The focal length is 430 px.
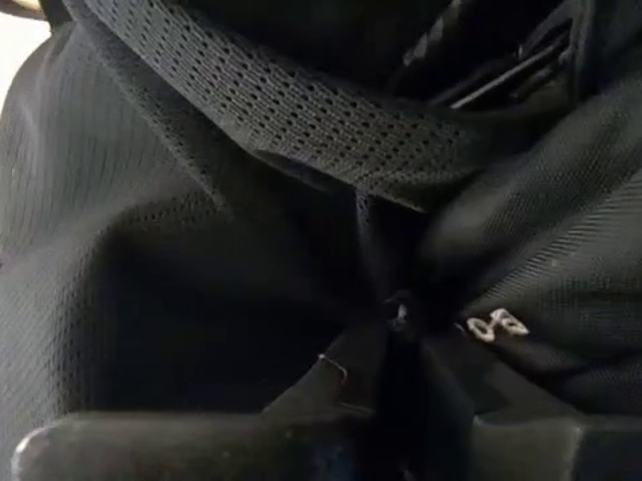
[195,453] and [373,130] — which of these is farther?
[373,130]

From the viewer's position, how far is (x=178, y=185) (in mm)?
101

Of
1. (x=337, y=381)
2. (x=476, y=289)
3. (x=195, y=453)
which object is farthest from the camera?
(x=476, y=289)

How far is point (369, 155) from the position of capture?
0.085 metres

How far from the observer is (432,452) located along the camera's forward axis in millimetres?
74

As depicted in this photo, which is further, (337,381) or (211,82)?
(211,82)

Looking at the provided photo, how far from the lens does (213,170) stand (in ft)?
0.322

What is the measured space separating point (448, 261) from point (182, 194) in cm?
6.1

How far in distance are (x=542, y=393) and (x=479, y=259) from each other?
32 mm

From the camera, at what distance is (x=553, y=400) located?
5.7cm

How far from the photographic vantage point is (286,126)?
0.088 meters

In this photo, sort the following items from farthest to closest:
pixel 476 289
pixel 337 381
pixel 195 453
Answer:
pixel 476 289 → pixel 337 381 → pixel 195 453

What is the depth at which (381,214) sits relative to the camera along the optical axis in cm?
9.7

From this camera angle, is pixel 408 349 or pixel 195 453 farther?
pixel 408 349

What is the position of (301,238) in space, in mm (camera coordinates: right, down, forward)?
(-4, 0, 108)

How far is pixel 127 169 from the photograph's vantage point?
10.5 centimetres

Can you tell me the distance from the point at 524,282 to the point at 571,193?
0.059 ft

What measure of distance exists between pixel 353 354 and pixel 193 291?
0.159ft

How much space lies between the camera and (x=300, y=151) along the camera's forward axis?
0.295 ft

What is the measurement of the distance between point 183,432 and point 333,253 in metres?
0.076

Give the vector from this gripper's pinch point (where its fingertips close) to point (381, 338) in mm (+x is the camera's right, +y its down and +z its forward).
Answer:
(-8, -2, -27)

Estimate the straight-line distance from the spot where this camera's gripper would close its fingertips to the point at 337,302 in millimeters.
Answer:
16

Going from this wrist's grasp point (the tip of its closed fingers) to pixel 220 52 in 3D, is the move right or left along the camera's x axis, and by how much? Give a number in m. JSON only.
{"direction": "left", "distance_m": 0.039}

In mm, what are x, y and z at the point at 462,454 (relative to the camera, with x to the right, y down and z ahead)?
(20, 31, 60)

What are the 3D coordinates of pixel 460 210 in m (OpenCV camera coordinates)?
(0.028, -0.006, 0.085)

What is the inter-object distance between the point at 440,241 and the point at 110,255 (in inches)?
2.82
